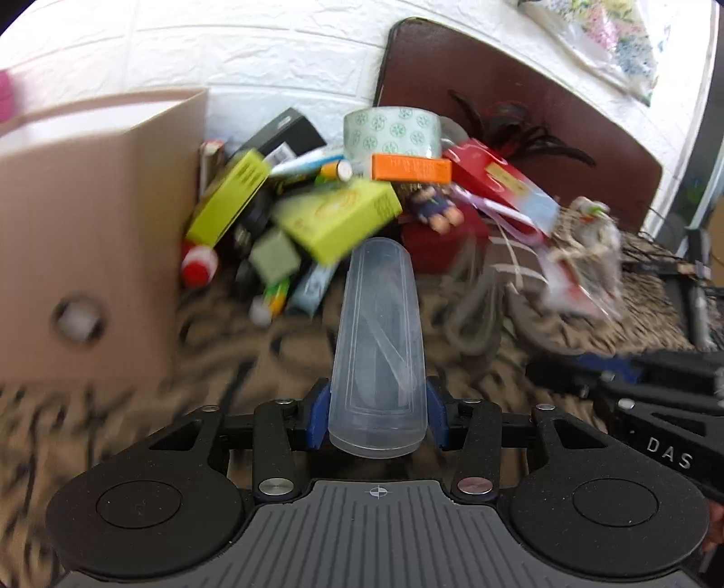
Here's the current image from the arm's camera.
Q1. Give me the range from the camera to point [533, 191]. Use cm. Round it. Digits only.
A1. 35

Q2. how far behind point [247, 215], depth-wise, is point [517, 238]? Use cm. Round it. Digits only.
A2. 9

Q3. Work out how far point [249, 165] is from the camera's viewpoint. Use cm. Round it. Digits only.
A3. 19

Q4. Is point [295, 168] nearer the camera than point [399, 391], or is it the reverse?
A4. point [399, 391]

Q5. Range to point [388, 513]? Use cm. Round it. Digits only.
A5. 5

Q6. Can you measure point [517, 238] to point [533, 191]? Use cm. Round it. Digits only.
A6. 10

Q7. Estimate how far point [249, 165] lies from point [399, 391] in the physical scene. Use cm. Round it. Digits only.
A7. 16

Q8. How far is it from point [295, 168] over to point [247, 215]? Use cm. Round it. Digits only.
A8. 7

